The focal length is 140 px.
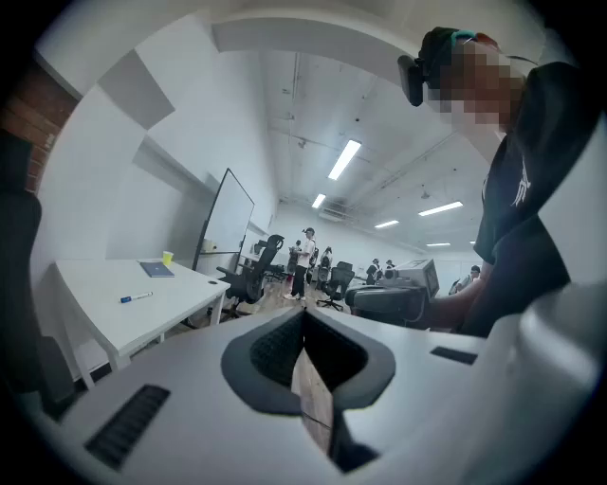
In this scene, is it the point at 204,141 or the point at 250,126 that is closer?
the point at 204,141

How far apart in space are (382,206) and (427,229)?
2709mm

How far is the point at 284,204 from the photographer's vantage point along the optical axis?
5.364 meters

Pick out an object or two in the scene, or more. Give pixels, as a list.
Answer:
- blue-capped pen [136,297]
- small yellow cup [168,258]
- white table [113,317]

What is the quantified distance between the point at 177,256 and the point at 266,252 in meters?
0.959

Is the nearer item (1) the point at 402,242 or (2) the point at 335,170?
(2) the point at 335,170

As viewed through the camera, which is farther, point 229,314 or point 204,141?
point 229,314

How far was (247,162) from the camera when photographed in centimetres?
191.9

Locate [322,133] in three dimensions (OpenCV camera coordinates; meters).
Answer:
(0.361, -1.930, 2.199)

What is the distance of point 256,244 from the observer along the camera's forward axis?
3946 mm

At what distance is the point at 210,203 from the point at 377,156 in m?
3.072

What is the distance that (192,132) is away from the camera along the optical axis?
761mm

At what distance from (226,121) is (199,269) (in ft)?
5.949

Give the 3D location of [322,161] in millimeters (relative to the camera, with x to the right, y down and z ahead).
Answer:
(455, -1789, 2979)

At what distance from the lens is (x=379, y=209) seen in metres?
4.616

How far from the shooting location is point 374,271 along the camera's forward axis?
4289 millimetres

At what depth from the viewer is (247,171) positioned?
2.038 meters

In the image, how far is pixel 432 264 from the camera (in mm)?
208
